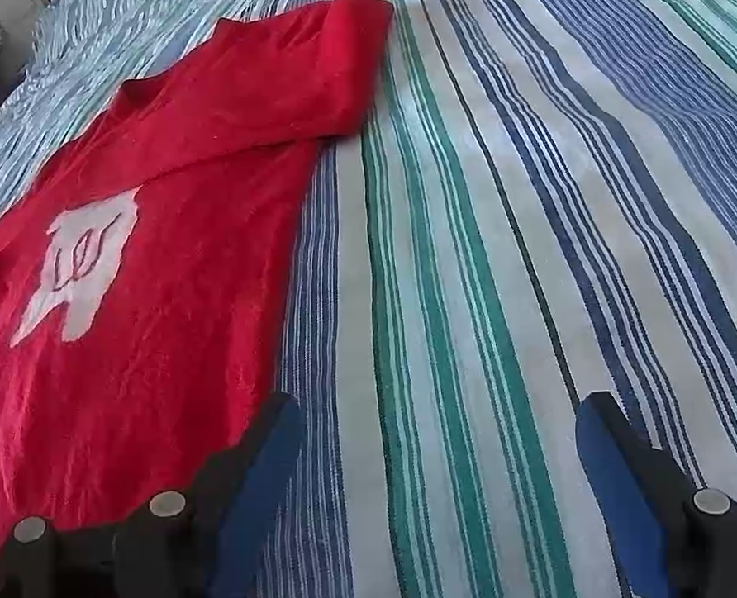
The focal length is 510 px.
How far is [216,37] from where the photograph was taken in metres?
0.415

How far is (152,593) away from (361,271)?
0.154m

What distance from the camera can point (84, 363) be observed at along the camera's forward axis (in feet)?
0.769

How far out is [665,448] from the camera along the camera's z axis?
0.117m

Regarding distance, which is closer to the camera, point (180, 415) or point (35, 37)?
point (180, 415)

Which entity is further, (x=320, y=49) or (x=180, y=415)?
(x=320, y=49)

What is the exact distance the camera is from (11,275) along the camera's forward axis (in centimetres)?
35.1

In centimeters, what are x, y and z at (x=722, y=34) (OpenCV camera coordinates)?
(17.8, -13.6, 18.7)

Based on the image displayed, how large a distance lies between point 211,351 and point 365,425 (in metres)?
0.078

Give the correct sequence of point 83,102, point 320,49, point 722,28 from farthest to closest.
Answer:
point 83,102
point 320,49
point 722,28

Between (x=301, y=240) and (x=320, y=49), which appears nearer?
(x=301, y=240)

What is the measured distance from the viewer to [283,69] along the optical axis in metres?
0.320

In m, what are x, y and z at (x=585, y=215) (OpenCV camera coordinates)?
(0.078, -0.030, 0.169)

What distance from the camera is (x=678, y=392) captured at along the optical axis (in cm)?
12.3

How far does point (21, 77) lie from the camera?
70.07 inches

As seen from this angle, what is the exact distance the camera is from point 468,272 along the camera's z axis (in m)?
0.179

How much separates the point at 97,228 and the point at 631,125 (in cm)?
33.2

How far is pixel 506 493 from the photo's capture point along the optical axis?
0.433 feet

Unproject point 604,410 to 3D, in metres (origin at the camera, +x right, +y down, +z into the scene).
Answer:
(0.049, 0.024, 0.096)

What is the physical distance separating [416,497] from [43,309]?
0.917 ft

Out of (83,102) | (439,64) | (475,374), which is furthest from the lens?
(83,102)

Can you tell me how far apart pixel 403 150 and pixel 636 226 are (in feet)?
0.391

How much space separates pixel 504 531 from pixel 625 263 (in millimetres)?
94
